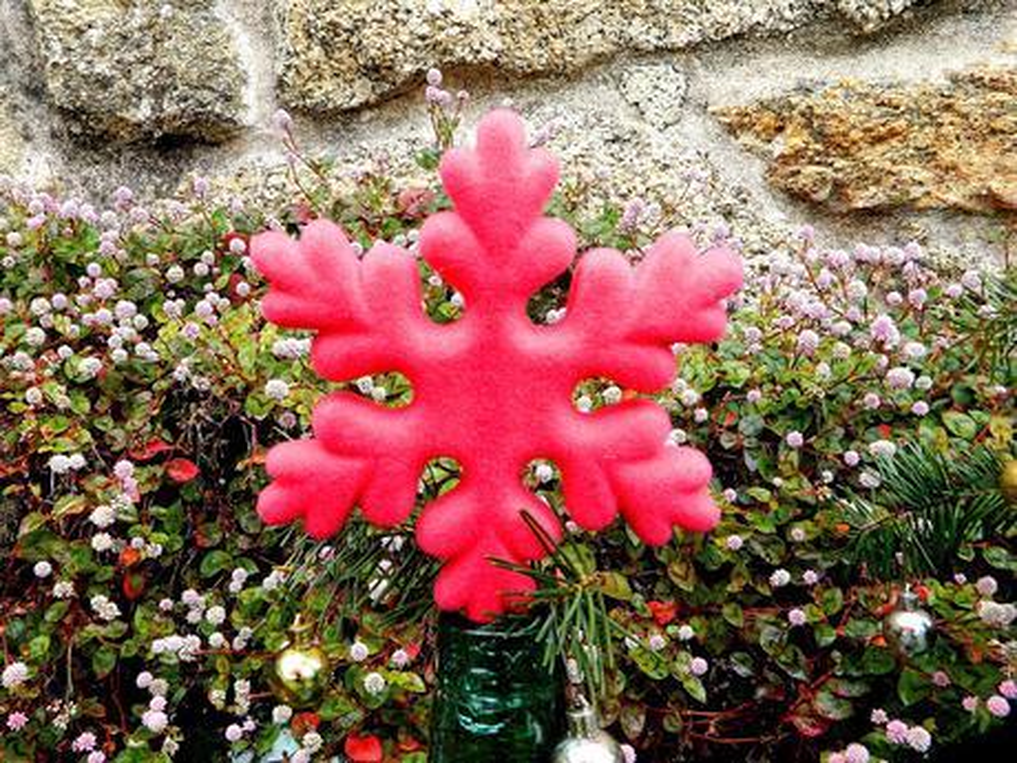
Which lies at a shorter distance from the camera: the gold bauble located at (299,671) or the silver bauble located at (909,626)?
the silver bauble
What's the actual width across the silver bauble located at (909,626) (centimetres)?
1.8cm
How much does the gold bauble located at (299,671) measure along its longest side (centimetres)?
3.8cm
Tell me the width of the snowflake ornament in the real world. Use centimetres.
14.4cm
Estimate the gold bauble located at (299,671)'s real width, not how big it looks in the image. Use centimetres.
2.5cm
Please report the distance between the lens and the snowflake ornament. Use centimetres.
50.4cm
